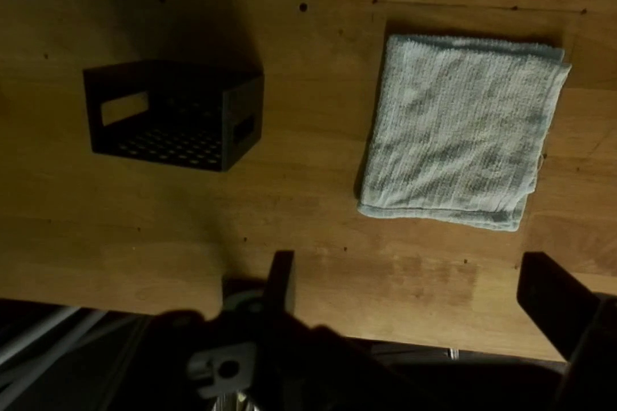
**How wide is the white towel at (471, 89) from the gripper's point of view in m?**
0.192 m

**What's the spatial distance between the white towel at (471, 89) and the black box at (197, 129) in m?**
0.313 m

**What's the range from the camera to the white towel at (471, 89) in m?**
0.465 m

